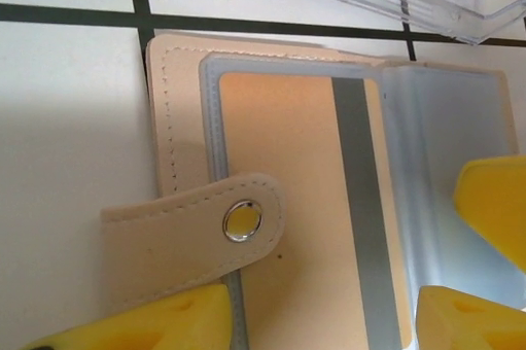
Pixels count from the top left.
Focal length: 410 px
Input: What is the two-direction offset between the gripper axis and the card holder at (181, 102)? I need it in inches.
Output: Left 1.4 in, up 1.5 in.
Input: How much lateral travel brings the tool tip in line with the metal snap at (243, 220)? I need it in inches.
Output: Left 0.8 in.
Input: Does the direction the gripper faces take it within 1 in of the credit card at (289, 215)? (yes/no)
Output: Yes.
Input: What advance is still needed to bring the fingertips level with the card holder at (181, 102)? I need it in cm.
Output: 3.0 cm.
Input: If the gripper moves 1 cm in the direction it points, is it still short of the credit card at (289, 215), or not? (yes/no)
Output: Yes.
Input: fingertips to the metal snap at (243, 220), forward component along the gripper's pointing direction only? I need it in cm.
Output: 1.3 cm.
